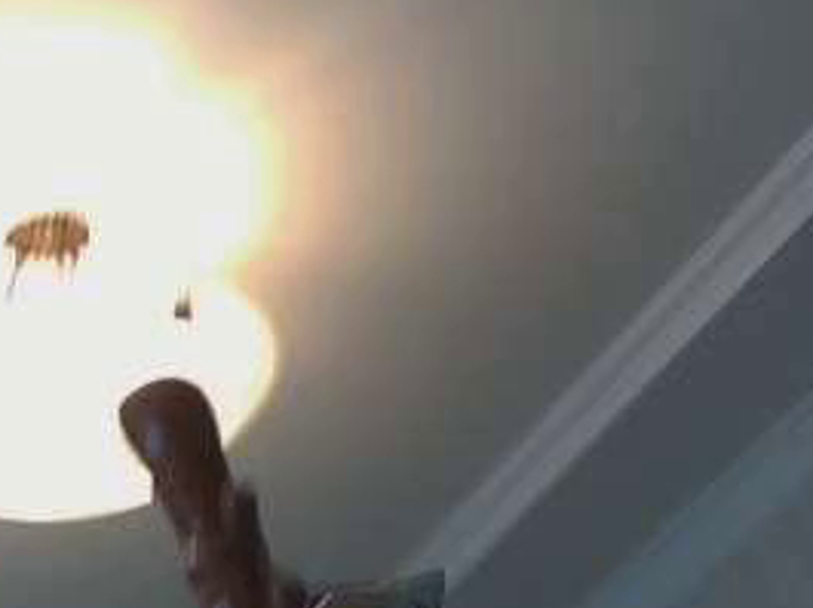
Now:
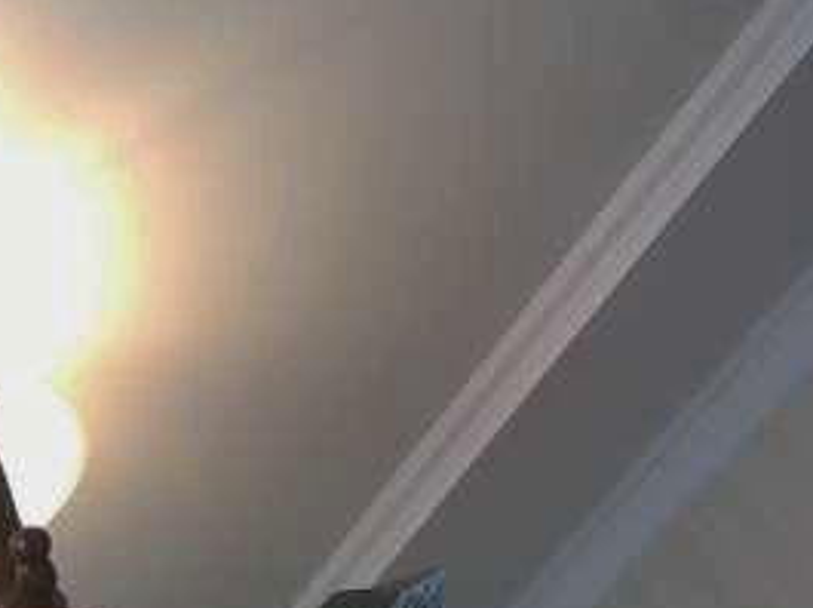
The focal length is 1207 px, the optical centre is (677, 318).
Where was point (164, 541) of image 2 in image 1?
[343, 442]
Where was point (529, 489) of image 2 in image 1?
[695, 418]
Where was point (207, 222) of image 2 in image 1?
[405, 140]
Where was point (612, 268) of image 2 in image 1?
[799, 205]
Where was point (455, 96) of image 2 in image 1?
[658, 24]
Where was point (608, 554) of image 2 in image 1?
[768, 486]
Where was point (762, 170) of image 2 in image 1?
out of view
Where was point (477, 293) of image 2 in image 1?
[661, 222]
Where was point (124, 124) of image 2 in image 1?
[332, 41]
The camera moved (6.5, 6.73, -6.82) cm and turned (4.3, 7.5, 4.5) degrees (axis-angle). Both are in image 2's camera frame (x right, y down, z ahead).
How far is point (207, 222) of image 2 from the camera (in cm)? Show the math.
Match in image 1: (405, 140)
Lens distortion: small
Without the rotation = (405, 140) rotated by (-4.3, -7.5, -4.5) degrees = (226, 255)
Disparity in y = 255 − 222 = 33 px
Pixels from centre = 255 − 318 = -63 px
Depth = (focal length × move down − pixels from centre × move ahead) ÷ disparity = (1207 × 6.73 − (-63) × (-6.82)) ÷ 33 = (8123.11 − 429.66) ÷ 33 = 7693.45 ÷ 33 = 233.1 cm
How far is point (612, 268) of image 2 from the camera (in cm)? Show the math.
Match in image 1: (799, 205)
Lens distortion: small
Without the rotation = (799, 205) rotated by (-4.3, -7.5, -4.5) degrees = (635, 293)
Disparity in y = 293 − 268 = 25 px
Pixels from centre = 293 − 318 = -25 px
Depth = (focal length × move down − pixels from centre × move ahead) ÷ disparity = (1207 × 6.73 − (-25) × (-6.82)) ÷ 25 = (8123.11 − 170.5) ÷ 25 = 7952.61 ÷ 25 = 318.1 cm
